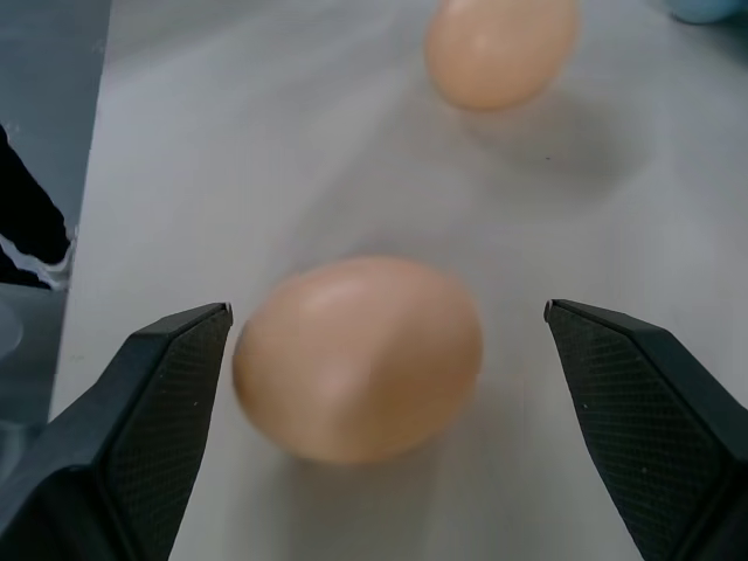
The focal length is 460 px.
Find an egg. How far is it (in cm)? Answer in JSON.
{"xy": [357, 361], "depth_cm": 8.4}
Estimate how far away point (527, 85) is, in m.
0.145
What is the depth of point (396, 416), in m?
0.085
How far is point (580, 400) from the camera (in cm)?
8.7
